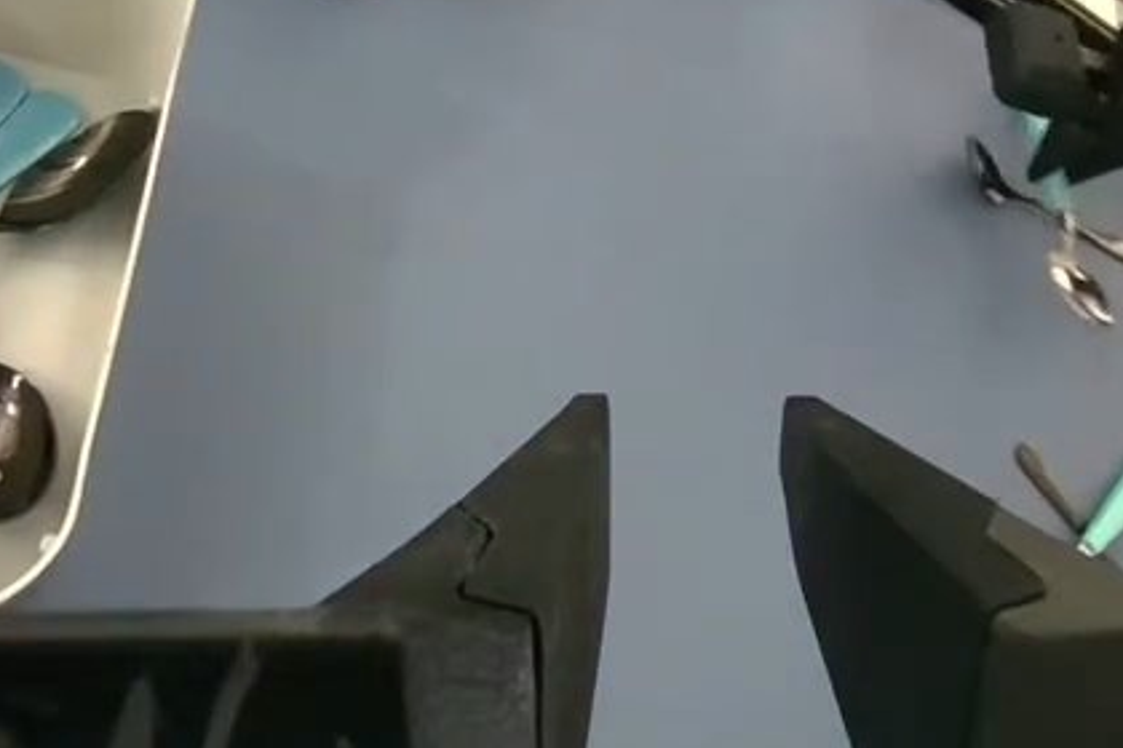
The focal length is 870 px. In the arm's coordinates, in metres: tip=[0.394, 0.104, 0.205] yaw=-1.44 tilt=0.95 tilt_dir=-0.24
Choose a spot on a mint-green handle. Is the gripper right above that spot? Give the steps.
Mint-green handle: pixel (41, 124)
Spot straight below the gripper: (361, 631)
Offset right in the image ≈ -0.128 m
Offset up in the image ≈ 0.146 m
Image right, in the arm's axes = (cos(yaw), sin(yaw)) = (cos(-1.44), sin(-1.44)) = (0.130, -0.991)
Image up, in the arm's axes = (-sin(yaw), cos(yaw)) = (0.991, 0.130)
Move = offset right · image right + offset up · image up = -0.128 · (0.130, -0.991) + 0.146 · (0.991, 0.130) = (0.128, 0.146) m
Goal = tip + move = (0.394, 0.104) + (0.128, 0.146) = (0.522, 0.250) m
Distance to move = √(0.128² + 0.146²) = 0.194 m
Lined up (within 0.02 m)? 0.194 ≥ 0.02, so no
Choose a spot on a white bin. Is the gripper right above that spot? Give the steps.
White bin: pixel (76, 9)
Spot straight below the gripper: (361, 631)
Offset right in the image ≈ -0.125 m
Offset up in the image ≈ 0.172 m
Image right, in the arm's axes = (cos(yaw), sin(yaw)) = (cos(-1.44), sin(-1.44)) = (0.130, -0.991)
Image up, in the arm's axes = (-sin(yaw), cos(yaw)) = (0.991, 0.130)
Move = offset right · image right + offset up · image up = -0.125 · (0.130, -0.991) + 0.172 · (0.991, 0.130) = (0.154, 0.146) m
Goal = tip + move = (0.394, 0.104) + (0.154, 0.146) = (0.548, 0.250) m
Distance to move = √(0.154² + 0.146²) = 0.212 m
Lined up (within 0.02 m)? 0.212 ≥ 0.02, so no
